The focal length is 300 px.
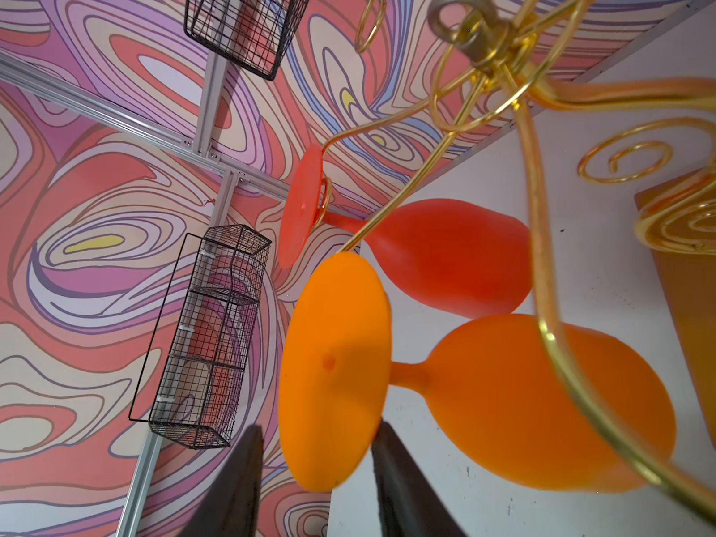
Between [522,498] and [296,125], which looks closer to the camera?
[522,498]

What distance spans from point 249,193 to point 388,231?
0.625m

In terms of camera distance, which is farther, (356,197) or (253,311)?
(356,197)

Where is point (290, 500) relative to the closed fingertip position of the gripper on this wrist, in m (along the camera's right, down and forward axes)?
(-0.136, 0.426, 0.549)

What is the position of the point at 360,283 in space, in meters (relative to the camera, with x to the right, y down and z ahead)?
(0.000, 0.005, 0.101)

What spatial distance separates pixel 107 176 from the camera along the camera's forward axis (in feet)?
1.836

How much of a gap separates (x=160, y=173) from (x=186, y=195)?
0.071 m

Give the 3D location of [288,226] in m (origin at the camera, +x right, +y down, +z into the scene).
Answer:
(-0.049, -0.027, 0.200)

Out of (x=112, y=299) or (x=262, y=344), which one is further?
(x=262, y=344)

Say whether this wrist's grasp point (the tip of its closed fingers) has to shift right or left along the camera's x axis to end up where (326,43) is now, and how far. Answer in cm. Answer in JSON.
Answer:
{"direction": "left", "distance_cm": 3.5}

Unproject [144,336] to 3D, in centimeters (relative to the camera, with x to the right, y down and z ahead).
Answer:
(-42.9, 12.8, 54.3)

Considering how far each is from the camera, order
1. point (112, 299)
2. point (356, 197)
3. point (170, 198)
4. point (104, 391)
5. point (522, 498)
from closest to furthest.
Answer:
point (522, 498) < point (104, 391) < point (112, 299) < point (170, 198) < point (356, 197)

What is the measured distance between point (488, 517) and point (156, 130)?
862mm

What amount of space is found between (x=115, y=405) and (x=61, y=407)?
0.082 metres

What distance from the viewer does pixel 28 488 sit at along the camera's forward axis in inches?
16.13

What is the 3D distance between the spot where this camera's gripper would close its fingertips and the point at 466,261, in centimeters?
16.4

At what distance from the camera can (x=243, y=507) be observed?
0.216ft

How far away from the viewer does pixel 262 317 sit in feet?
2.258

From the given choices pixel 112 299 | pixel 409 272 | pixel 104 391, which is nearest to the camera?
pixel 409 272

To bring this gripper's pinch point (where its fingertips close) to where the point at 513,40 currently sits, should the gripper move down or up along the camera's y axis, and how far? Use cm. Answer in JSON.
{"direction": "up", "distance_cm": 12.0}

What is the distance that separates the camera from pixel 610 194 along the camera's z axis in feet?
1.259

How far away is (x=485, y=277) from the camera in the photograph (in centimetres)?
22.5

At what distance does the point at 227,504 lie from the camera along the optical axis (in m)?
0.059

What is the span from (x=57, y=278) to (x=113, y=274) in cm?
9.0

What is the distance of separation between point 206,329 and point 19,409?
0.317m

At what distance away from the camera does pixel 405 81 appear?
0.504 m

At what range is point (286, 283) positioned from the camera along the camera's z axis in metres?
0.740
